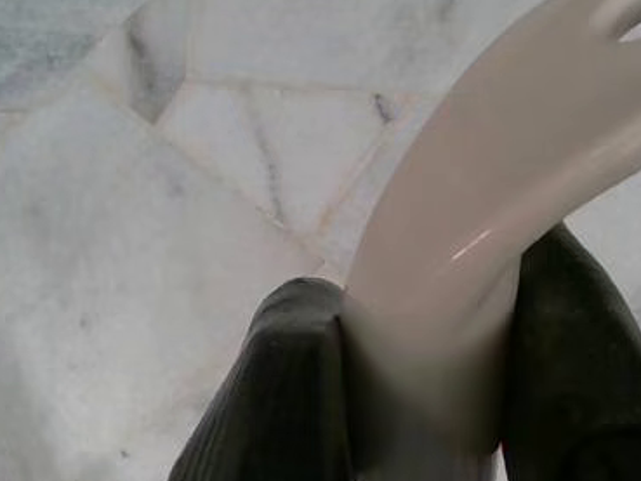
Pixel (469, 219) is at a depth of 6.5 centimeters.
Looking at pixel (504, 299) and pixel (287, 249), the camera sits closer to pixel (504, 299).
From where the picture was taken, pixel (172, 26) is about 75.7 centimeters away.
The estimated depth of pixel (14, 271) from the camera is 70.8 centimeters.
